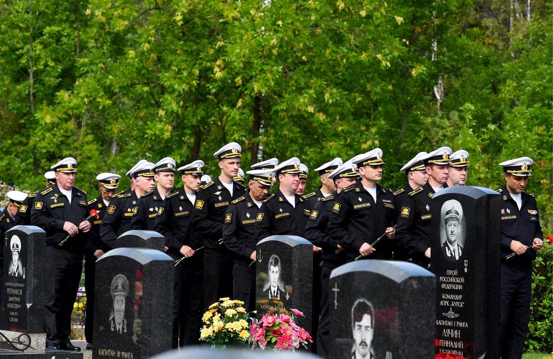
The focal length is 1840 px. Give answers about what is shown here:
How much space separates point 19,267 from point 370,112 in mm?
26094

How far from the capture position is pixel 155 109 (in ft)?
146

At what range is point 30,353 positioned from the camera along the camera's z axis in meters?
23.3

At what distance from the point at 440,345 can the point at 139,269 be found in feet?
11.8

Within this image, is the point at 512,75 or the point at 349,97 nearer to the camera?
the point at 349,97

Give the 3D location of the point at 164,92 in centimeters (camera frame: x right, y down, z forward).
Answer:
(-284, -220, 4662)

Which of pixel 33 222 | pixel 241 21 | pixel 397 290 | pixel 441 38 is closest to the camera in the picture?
pixel 397 290

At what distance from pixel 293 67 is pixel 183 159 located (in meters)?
3.60

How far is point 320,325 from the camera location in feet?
75.1

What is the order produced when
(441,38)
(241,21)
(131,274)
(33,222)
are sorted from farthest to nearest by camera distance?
1. (441,38)
2. (241,21)
3. (33,222)
4. (131,274)

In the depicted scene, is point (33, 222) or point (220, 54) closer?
point (33, 222)

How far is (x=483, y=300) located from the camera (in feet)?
57.9

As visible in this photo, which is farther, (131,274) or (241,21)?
(241,21)

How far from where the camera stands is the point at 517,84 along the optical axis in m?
62.3

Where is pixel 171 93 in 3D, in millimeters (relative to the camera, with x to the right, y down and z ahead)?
(-2437, -2000, 42531)

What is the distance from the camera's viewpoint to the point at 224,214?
85.0ft

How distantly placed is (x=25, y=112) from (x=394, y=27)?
1881 cm

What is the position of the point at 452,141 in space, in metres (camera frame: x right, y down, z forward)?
(4.68, -1.00, 48.91)

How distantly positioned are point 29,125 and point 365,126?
20635mm

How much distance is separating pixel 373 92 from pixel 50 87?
20.0 metres

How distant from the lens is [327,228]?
23.4 m

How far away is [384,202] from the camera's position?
910 inches

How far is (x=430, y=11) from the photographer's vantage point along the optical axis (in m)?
52.5
